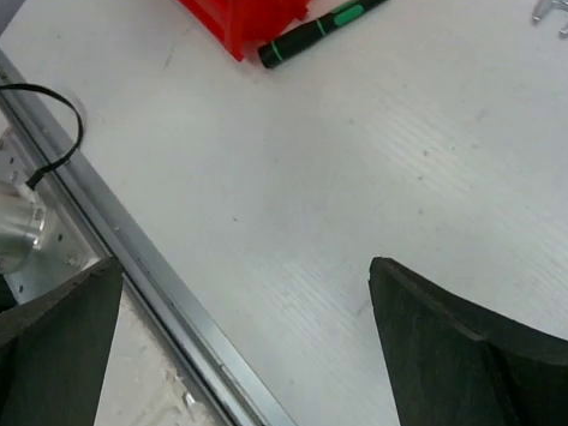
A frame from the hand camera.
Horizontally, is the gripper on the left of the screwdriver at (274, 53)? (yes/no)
yes
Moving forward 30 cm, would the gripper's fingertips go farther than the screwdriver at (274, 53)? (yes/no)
yes
